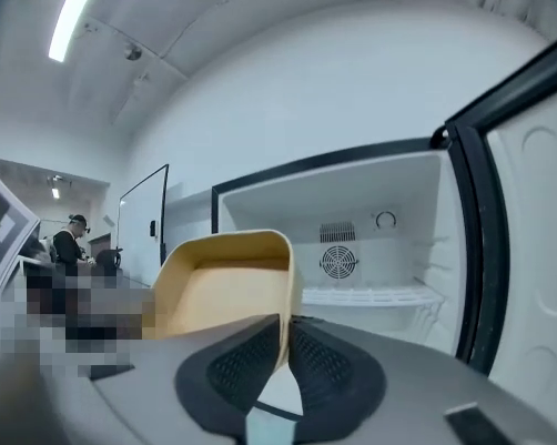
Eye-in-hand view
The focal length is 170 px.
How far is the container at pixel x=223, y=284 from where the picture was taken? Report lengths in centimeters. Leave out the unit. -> 16.2
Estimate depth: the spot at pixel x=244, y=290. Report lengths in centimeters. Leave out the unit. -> 15.1
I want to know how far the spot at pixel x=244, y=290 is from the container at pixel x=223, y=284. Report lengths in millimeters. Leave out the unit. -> 26
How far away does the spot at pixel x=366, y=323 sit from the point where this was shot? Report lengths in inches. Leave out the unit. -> 13.5
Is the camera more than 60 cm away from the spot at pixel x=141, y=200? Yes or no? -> yes
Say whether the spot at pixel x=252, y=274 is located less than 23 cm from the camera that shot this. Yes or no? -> yes
